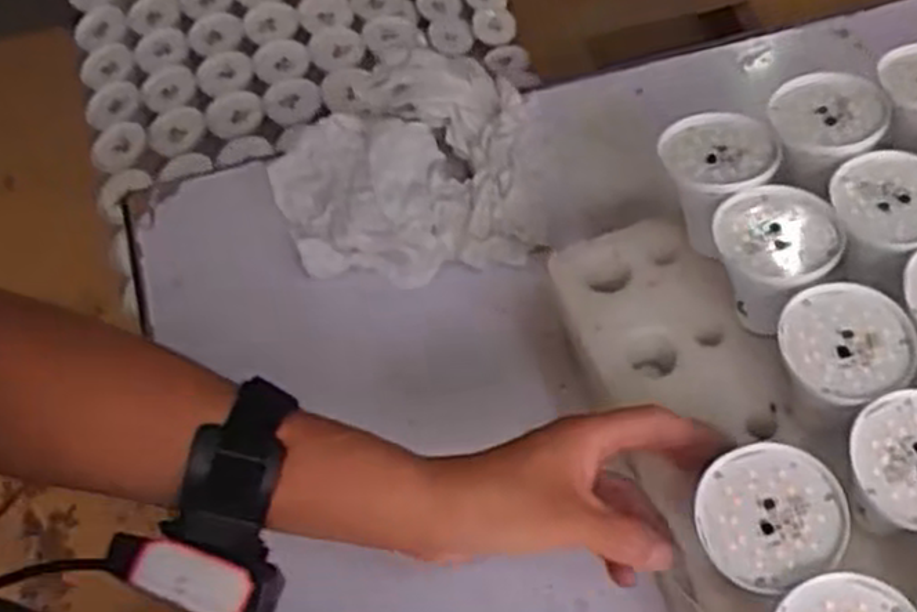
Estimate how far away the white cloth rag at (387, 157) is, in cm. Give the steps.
Endpoints: (267, 169), (531, 169)
Real size ≈ 19.1 cm
Size in pixels = 531 - 267 = 264 px
Focal length ≈ 1030 px
Distance from the camera = focal length * real size / size in pixels = 1030 * 19.1 / 264 = 74.5 cm
